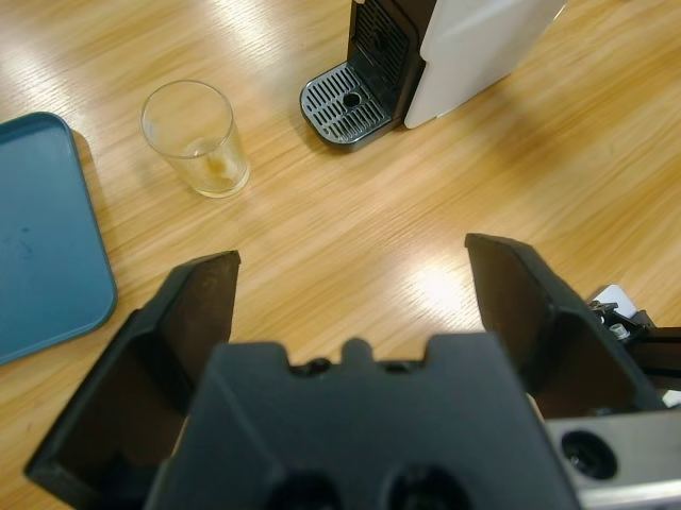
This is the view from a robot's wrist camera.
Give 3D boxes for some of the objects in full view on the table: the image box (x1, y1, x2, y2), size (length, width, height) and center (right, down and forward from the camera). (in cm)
clear glass cup: [140, 80, 250, 198], [7.9, 7.5, 7.8], [-12.9, -10.1, 30.4] cm

